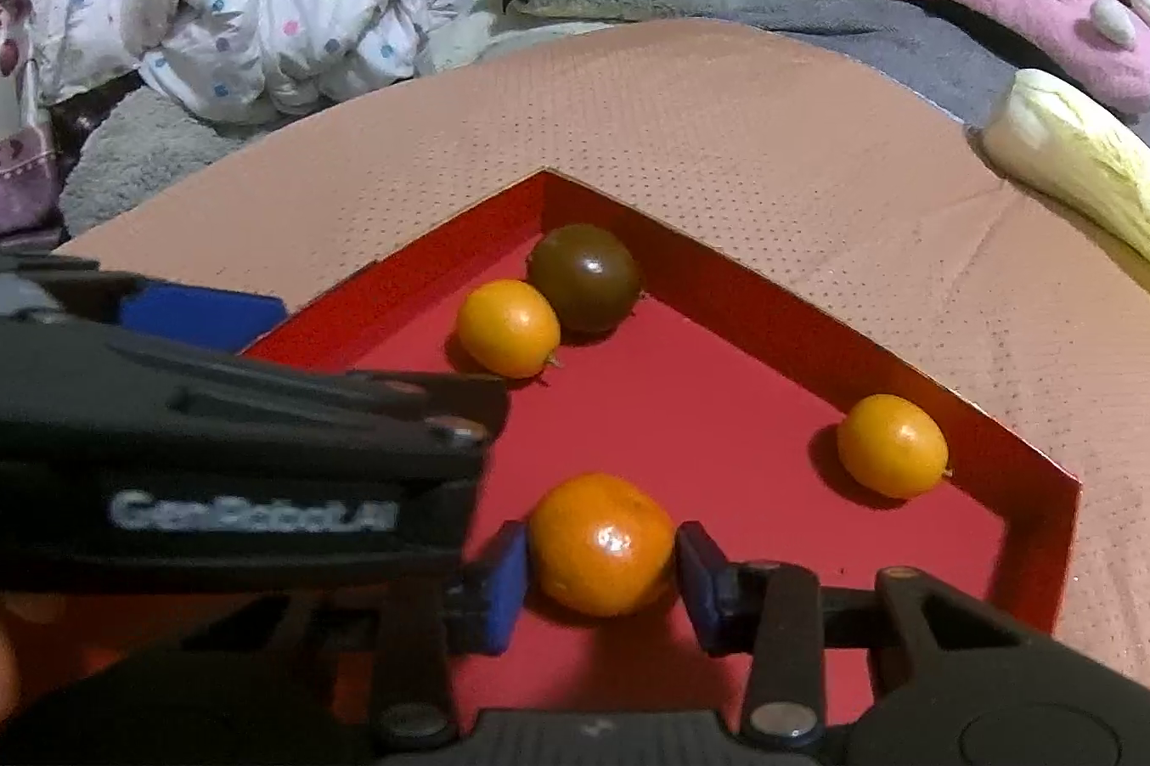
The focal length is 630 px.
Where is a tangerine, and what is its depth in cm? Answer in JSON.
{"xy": [601, 543], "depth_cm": 14.3}
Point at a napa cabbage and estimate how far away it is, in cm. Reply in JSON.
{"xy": [1101, 184], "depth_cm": 29.4}
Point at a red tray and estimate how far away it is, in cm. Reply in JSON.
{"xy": [1040, 532], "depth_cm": 17.1}
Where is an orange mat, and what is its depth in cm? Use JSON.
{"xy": [845, 143], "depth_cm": 33.8}
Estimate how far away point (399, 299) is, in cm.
22.0
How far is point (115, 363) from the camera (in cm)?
6.3
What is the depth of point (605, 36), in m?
0.42
